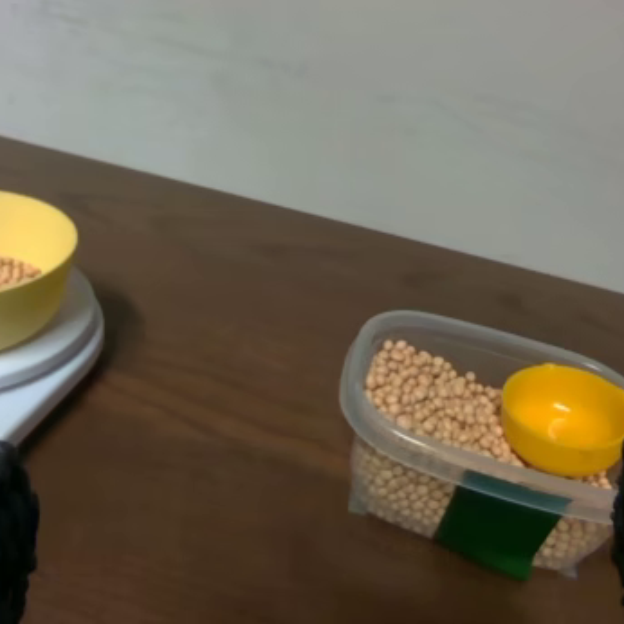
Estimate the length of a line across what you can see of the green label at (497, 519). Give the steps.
Physical size ≈ 4.5 cm
Edges: (453, 499), (543, 541)
Size in pixels = √((543 - 453)² + (541 - 499)²) = 99 px
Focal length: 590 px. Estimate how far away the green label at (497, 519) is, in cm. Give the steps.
Depth = focal length · physical size / size in pixels = 590 · 4.5 / 99 = 26.8 cm
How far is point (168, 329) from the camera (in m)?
0.415
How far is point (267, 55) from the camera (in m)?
0.546
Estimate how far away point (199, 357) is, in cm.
39.2
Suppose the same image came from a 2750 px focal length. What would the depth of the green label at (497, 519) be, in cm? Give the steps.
Depth = focal length · physical size / size in pixels = 2750 · 4.5 / 99 = 125.0 cm
